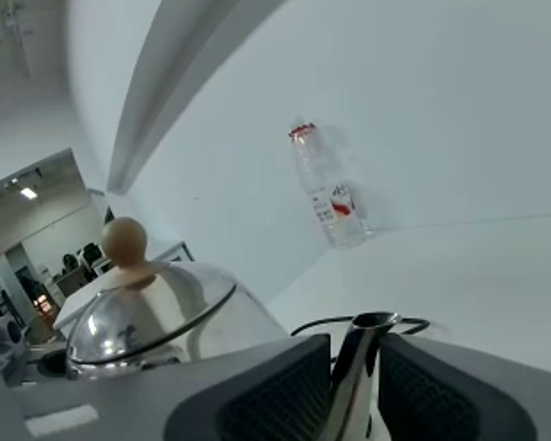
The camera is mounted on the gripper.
Query: Depth to the surface at (253, 150), please. Use m. Leave out the unit.
Result: 0.803
Query: closest to cam between the surface at (123, 184) and the surface at (388, 265)?
Result: surface at (388, 265)
Query: So how far away from us is the surface at (484, 31) in this picture? Use m. Leave out the unit.
Result: 0.249
